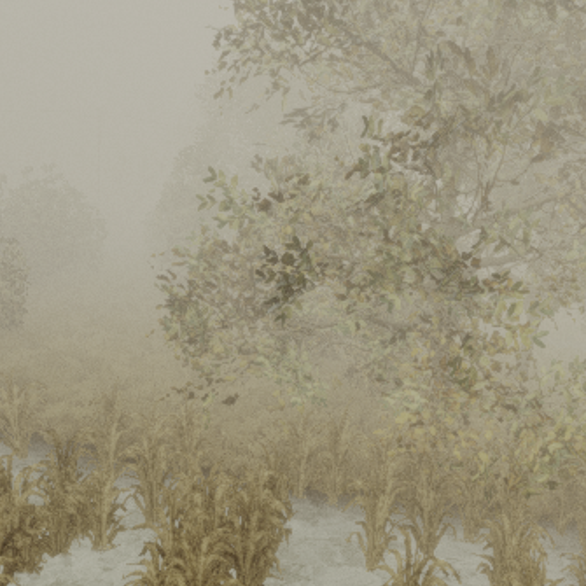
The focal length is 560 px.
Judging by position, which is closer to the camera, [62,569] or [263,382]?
[62,569]

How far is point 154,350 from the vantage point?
17.9 metres

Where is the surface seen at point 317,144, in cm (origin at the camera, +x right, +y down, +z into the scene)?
(58, -314, 1219)

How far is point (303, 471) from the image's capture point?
9.65m

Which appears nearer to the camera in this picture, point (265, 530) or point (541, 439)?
point (541, 439)

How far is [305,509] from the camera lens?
9457 millimetres

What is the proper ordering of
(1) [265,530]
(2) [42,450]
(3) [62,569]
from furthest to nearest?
1. (2) [42,450]
2. (3) [62,569]
3. (1) [265,530]

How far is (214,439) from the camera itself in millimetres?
10973

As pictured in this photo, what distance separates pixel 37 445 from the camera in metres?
11.4

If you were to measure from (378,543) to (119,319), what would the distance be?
15.4 m

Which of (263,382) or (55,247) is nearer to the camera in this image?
(263,382)

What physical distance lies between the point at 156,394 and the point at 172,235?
14.5 metres

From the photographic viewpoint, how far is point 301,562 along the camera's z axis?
8.21 metres

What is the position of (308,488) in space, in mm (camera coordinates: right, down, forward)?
(321, 3619, 10063)

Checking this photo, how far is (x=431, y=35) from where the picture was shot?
23.2ft

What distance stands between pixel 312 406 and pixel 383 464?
4154mm

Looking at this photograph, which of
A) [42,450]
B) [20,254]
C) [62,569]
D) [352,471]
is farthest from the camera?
[20,254]

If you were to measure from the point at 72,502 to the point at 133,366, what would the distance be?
326 inches

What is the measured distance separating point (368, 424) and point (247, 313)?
4.15 m

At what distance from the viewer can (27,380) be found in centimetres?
1498

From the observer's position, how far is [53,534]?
7.84 m

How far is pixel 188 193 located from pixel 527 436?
2173cm

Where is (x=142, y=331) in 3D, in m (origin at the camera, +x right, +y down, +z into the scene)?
(-5.02, 1.39, 19.42)
